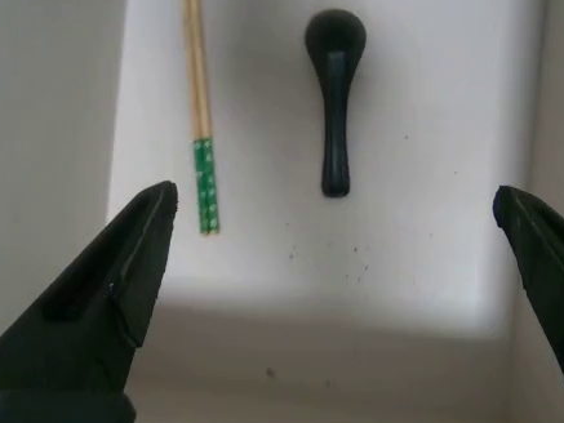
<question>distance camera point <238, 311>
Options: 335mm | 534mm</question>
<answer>335mm</answer>
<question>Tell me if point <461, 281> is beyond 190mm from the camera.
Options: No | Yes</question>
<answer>Yes</answer>
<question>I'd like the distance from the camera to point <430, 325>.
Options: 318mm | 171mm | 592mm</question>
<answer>318mm</answer>
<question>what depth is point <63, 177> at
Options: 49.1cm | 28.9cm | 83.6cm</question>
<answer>28.9cm</answer>
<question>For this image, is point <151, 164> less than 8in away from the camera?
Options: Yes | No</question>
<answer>No</answer>
